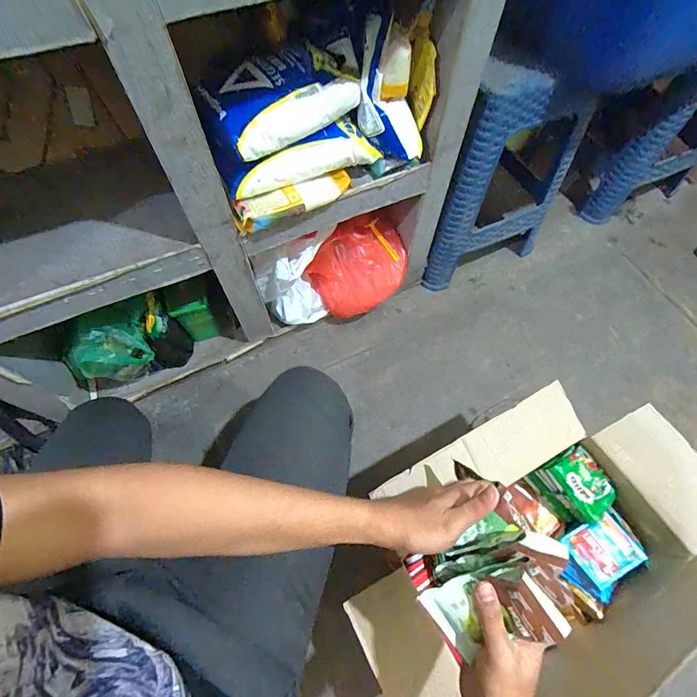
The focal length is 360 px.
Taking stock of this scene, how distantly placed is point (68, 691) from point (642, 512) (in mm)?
738

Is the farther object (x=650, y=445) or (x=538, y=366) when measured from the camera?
(x=538, y=366)

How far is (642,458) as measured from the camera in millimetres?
550

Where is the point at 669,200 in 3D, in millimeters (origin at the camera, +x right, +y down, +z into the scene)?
(998, -460, 1119)

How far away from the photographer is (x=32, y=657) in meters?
0.23

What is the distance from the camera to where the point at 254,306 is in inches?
28.86

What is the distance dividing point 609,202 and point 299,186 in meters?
0.97

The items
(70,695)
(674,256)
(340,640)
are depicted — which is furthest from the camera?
(674,256)

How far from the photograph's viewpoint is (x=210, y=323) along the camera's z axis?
81.1cm

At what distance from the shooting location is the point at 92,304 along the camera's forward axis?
0.57 m

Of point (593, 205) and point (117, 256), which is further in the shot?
point (593, 205)

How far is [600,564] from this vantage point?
0.53 meters

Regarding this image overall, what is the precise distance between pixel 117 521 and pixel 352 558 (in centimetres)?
53.4

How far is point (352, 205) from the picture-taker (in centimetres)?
63.0

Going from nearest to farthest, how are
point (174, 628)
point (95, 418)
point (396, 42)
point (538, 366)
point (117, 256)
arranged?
point (174, 628) < point (396, 42) < point (117, 256) < point (95, 418) < point (538, 366)

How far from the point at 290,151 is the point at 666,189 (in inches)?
48.41

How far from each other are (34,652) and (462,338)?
86.9cm

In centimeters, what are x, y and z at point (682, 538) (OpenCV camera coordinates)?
(47.7, 27.1, 51.5)

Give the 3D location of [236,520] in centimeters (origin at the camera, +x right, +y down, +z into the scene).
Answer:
(-10.2, 15.7, 32.9)

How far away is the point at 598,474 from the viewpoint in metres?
0.58

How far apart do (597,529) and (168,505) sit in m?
0.60

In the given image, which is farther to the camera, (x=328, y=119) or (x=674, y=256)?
(x=674, y=256)

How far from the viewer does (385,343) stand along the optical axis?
0.91 metres
